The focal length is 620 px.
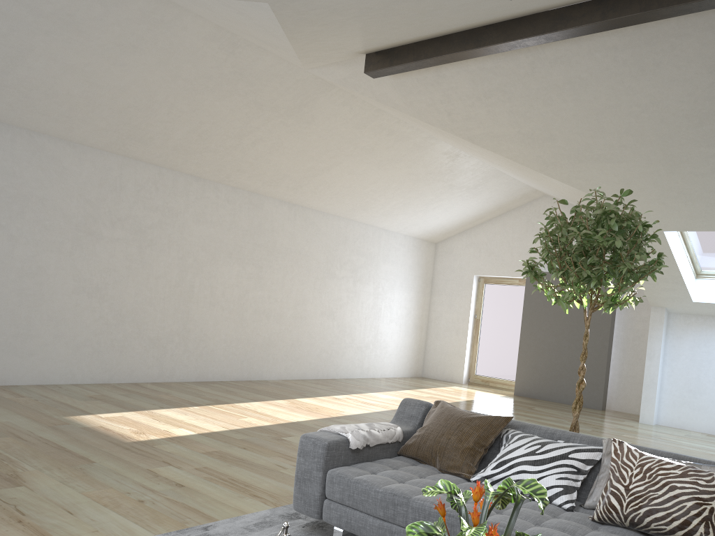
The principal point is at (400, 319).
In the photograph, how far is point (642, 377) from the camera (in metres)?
10.1

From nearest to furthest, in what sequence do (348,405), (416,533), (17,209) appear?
(416,533) < (17,209) < (348,405)

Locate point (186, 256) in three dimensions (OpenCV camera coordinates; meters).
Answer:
(-2.86, -0.84, 8.29)

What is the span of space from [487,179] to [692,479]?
27.2 feet

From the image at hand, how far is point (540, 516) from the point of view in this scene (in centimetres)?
259

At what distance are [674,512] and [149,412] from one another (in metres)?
5.09

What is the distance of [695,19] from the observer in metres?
4.51

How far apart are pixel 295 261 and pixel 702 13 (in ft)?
22.0

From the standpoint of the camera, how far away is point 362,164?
8858 mm

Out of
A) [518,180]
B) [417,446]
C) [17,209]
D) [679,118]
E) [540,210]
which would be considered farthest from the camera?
[540,210]

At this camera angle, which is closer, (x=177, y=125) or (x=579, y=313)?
(x=177, y=125)

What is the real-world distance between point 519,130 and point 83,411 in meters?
5.05

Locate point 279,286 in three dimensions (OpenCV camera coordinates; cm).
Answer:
(-187, -51, 960)

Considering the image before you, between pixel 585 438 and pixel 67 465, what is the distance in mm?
3223

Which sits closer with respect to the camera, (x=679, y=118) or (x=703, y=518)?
(x=703, y=518)

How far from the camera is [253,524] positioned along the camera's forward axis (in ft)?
10.7

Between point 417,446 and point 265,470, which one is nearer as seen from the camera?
point 417,446

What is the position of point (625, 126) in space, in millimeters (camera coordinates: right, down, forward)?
(2099, -1799, 5783)

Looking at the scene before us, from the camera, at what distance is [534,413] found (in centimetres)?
892

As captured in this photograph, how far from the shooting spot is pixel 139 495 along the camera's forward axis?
11.7ft

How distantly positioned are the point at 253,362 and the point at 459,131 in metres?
4.70

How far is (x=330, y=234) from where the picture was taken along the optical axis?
1036 cm

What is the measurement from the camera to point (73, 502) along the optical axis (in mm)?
3348
